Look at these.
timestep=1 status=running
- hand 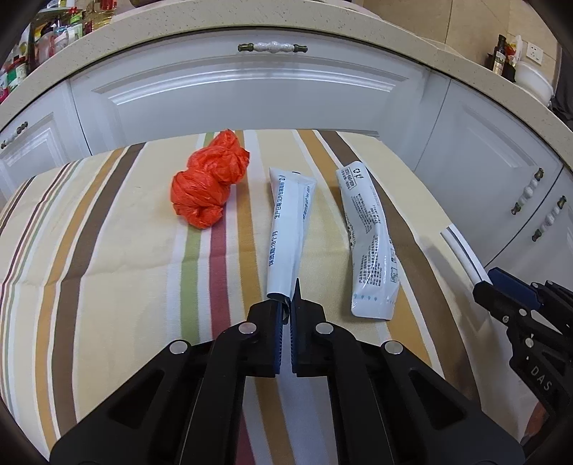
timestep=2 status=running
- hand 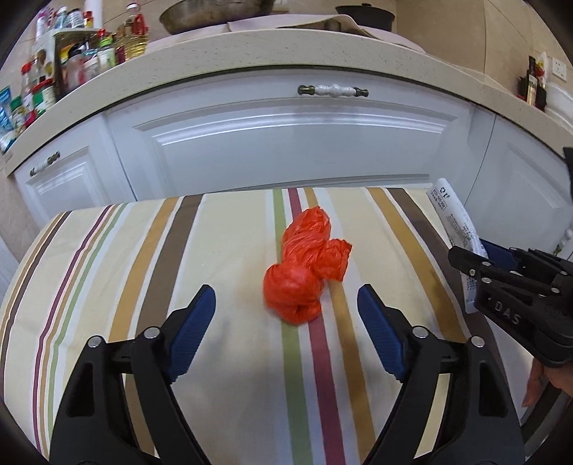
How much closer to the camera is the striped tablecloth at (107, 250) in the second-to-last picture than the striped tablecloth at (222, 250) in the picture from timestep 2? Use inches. 2.6
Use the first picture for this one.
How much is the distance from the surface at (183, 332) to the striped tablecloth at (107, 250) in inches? 4.1
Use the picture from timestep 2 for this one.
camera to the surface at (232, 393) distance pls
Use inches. 4.4
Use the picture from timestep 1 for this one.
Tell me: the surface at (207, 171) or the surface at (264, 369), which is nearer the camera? surface at (264, 369)
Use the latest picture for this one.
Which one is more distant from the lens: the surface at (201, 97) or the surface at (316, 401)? surface at (201, 97)
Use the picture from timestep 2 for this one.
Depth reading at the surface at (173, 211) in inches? 10.2
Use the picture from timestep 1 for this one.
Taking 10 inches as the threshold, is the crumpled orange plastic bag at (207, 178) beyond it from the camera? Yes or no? no
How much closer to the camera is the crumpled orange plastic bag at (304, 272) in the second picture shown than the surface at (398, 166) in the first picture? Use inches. 4.8
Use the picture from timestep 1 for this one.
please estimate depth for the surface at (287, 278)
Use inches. 4.7
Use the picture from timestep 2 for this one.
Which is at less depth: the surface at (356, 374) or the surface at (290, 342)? surface at (356, 374)
